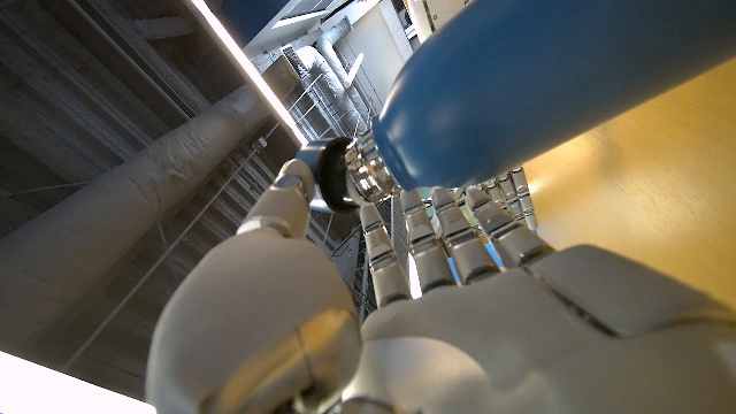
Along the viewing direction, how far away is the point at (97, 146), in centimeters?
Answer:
From the lens, the point at (97, 146) is about 222.3 centimeters away.
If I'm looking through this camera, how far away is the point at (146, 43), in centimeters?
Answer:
The distance from the camera to the point at (146, 43) is 263.3 centimeters.
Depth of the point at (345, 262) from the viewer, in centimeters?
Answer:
The estimated depth of the point at (345, 262) from the camera is 482.7 centimeters.
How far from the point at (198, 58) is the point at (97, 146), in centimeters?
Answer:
The distance separating the point at (97, 146) and the point at (198, 58) is roughly 182.3 centimeters.
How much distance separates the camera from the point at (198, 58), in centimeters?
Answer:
The point at (198, 58) has a depth from the camera of 339.3 centimeters.
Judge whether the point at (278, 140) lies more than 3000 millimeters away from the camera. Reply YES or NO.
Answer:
YES.
